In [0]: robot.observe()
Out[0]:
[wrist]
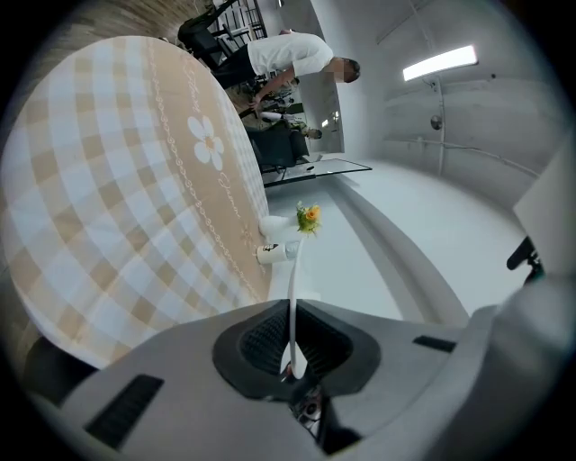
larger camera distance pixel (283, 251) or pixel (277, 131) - Pixel (277, 131)
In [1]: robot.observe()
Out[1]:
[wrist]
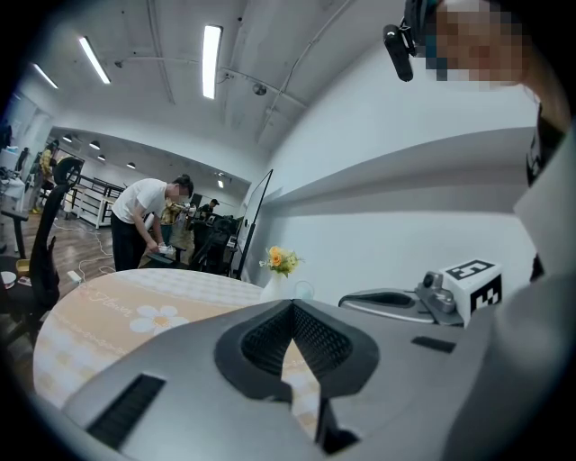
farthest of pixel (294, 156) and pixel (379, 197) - Pixel (294, 156)
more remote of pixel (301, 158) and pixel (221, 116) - Pixel (221, 116)
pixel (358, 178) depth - 60 cm
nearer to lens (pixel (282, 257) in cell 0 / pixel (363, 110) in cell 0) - Pixel (282, 257) in cell 0
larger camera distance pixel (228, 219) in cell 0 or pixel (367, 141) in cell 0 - Pixel (367, 141) in cell 0
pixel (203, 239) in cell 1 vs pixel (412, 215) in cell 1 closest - Pixel (412, 215) in cell 1
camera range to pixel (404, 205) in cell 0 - 77 cm
